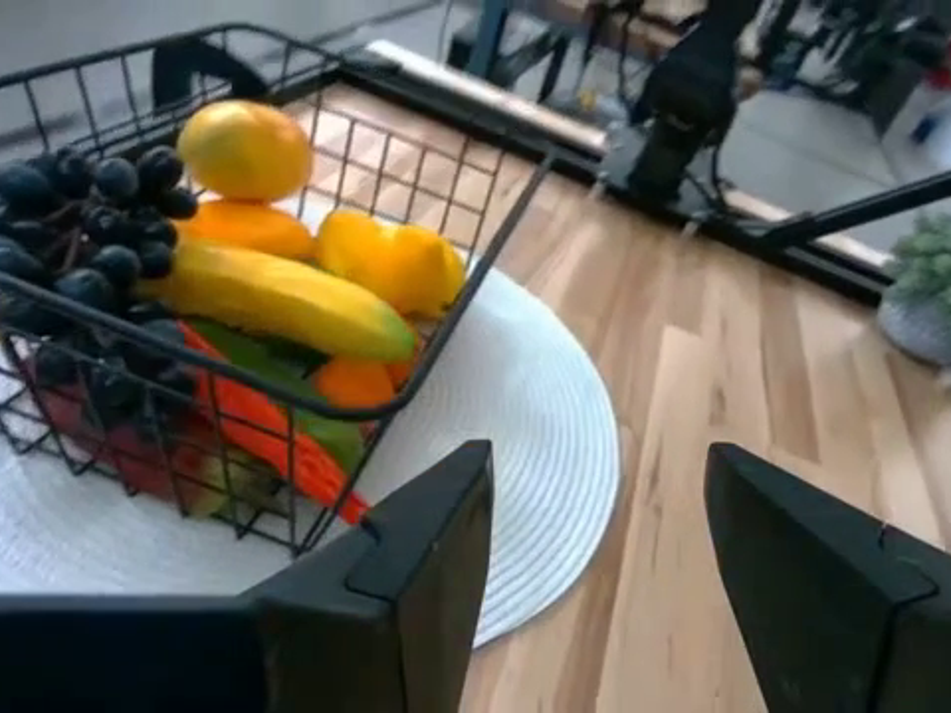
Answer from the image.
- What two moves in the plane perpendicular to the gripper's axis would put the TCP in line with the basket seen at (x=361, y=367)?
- 10.9 cm left / 5.9 cm down.
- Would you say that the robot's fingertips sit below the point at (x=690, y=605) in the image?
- No.
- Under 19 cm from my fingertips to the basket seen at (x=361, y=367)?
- No.
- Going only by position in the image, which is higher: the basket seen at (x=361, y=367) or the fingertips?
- The basket seen at (x=361, y=367).
